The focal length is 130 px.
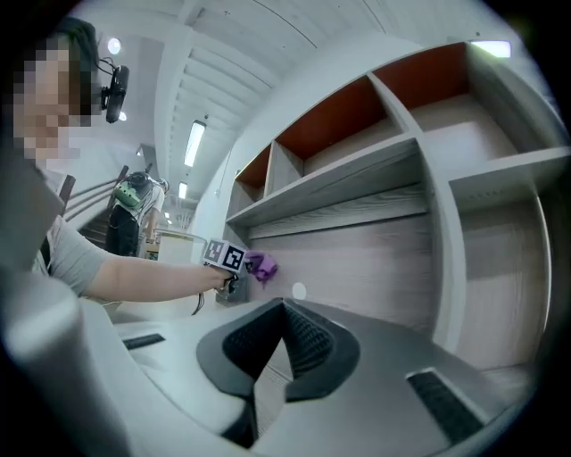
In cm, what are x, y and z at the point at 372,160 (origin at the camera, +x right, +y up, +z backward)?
(12.2, 9.4, -15.9)

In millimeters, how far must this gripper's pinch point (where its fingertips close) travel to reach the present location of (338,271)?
207

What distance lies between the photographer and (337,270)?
10.70 inches

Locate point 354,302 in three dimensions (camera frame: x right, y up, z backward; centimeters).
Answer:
(13.5, -14.7, -22.7)

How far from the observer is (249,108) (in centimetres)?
147.0

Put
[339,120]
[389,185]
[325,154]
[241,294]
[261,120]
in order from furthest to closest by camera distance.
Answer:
[261,120] → [241,294] → [325,154] → [339,120] → [389,185]

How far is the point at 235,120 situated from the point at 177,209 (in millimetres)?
3684

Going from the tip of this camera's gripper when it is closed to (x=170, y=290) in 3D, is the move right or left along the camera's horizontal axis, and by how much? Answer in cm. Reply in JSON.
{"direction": "left", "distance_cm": 25.7}

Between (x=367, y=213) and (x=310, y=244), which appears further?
(x=310, y=244)

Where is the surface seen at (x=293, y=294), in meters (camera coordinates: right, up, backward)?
(0.022, -0.182, -0.344)

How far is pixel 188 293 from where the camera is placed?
0.859 feet

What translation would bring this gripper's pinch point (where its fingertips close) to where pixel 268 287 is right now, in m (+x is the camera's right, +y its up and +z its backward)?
(-0.053, -0.152, -0.324)

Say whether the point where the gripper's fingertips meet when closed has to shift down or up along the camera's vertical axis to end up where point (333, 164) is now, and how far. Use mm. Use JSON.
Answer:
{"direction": "up", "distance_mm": 149}

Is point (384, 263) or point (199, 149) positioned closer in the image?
point (384, 263)

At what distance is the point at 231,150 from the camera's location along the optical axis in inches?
64.14

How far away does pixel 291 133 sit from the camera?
13.74 inches

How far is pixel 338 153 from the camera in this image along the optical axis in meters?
0.347

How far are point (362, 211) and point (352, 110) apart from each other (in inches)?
10.21

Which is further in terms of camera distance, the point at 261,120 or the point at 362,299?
the point at 261,120

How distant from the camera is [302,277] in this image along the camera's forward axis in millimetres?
336

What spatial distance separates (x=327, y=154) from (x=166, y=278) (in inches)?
21.39

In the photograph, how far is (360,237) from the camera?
0.825ft

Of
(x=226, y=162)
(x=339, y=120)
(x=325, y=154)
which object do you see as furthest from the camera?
(x=226, y=162)

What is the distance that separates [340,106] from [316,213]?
281 mm

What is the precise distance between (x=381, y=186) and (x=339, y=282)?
0.208 metres

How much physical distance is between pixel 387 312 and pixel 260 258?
1.213 ft

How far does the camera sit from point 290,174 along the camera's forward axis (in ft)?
1.292
